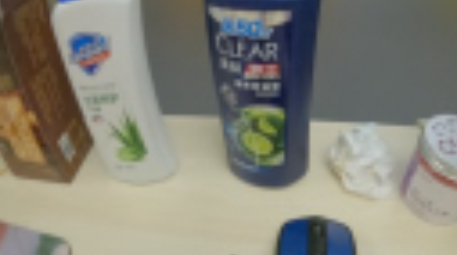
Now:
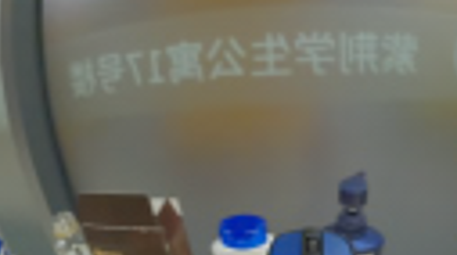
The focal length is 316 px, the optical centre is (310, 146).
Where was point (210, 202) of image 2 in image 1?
hidden
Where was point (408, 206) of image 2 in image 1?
[399, 25]
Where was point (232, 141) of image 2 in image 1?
out of view
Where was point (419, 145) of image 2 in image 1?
out of view
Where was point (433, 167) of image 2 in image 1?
out of view
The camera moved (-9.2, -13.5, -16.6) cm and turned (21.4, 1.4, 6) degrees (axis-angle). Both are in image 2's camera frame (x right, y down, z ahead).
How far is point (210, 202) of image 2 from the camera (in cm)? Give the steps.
In image 1: hidden, so can't triangulate
Depth ≈ 54.2 cm
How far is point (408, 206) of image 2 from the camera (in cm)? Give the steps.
In image 1: (399, 25)
Lens distortion: too large to triangulate
Depth ≈ 57.9 cm
